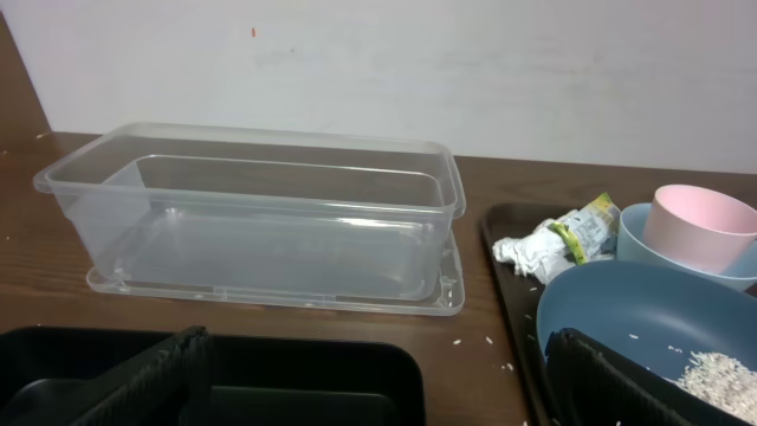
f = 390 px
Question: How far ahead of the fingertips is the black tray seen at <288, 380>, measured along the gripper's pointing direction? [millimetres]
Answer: About 108 mm.

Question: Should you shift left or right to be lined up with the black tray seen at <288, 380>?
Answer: Hmm, left.

